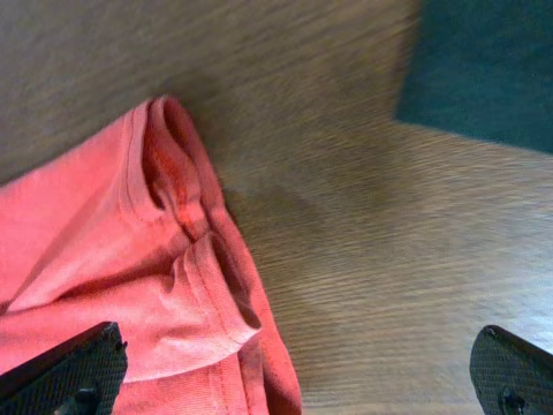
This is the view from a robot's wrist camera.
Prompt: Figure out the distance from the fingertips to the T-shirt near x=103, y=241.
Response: 0.122 metres

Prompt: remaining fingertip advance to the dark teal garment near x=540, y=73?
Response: 0.053 metres

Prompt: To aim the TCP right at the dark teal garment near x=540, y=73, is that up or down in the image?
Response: up

